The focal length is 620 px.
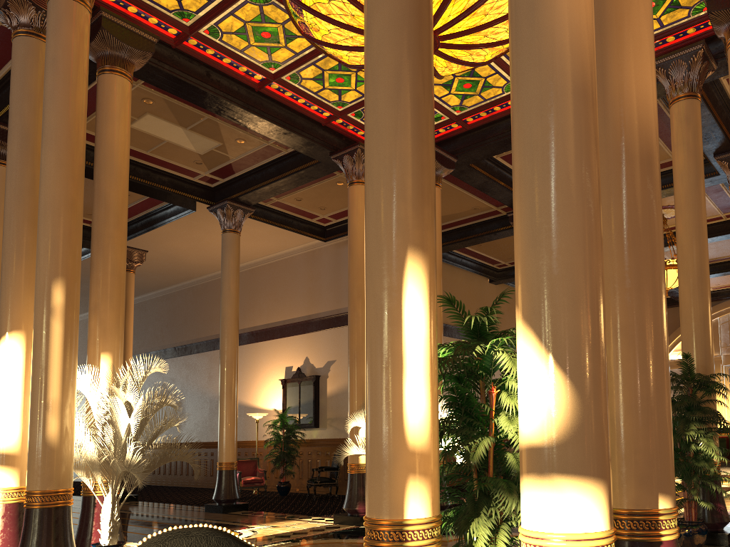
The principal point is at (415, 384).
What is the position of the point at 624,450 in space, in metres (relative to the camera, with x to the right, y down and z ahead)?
(1.01, 0.32, 2.96)

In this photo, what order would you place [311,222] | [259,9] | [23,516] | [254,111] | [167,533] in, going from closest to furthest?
[167,533] < [23,516] < [259,9] < [254,111] < [311,222]

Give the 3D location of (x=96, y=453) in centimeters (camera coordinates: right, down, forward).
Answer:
(-317, 70, 622)

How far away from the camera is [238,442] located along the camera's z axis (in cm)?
1715

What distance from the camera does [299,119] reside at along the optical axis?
931 cm

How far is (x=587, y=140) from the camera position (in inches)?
95.0

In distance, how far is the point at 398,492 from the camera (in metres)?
2.77

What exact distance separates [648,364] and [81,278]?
19407 millimetres

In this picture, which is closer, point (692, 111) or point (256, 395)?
point (692, 111)

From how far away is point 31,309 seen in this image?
19.5 ft

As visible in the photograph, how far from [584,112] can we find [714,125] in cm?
846

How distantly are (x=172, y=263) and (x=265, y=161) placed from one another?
25.1 ft

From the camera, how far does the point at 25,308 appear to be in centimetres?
591

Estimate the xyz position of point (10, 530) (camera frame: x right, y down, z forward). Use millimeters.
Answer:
(-3683, 1344, 5685)

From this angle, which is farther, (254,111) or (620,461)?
(254,111)

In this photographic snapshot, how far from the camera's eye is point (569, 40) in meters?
2.42

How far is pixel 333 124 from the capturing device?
962 cm

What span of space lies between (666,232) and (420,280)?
1279 cm

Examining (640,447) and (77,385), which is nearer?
(640,447)

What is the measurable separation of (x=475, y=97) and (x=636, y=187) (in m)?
6.73

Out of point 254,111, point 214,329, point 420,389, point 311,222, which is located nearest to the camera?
point 420,389

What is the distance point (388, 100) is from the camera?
2.94m

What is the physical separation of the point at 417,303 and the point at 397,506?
36.6 inches
